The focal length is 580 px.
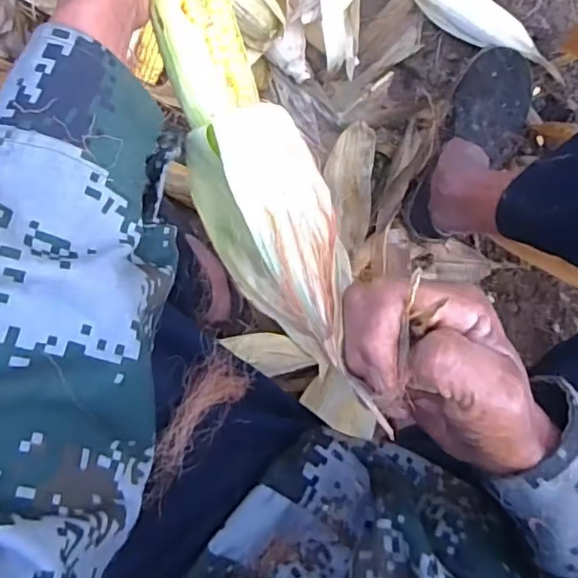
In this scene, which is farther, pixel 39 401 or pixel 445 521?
pixel 445 521

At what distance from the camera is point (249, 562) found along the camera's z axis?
43.0 centimetres

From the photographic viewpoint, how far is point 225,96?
34.3 centimetres

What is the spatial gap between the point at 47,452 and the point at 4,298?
70 millimetres

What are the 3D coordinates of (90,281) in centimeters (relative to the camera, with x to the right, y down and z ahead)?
(-9.3, -0.6, 27.3)

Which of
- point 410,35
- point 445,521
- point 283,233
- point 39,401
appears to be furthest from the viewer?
point 410,35

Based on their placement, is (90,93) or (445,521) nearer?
(90,93)

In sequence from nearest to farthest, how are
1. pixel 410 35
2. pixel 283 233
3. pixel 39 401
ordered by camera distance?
pixel 39 401, pixel 283 233, pixel 410 35

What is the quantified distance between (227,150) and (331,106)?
1.846ft

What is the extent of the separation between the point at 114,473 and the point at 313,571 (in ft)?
0.578

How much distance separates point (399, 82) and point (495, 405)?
0.656 meters

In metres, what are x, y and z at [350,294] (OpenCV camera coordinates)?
(0.032, 0.000, 0.325)

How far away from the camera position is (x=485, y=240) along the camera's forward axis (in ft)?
2.743

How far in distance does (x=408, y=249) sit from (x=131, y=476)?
1.943 ft

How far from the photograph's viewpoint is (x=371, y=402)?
31.0cm

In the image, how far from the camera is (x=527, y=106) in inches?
30.34

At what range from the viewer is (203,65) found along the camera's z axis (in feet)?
1.108

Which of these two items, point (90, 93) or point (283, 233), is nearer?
point (90, 93)

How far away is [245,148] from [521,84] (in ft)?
1.897

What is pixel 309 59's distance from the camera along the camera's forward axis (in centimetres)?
84.5

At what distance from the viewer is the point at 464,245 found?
0.824m

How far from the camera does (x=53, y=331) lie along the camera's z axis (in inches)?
10.79

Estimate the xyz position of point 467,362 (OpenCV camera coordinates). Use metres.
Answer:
(0.080, 0.030, 0.280)
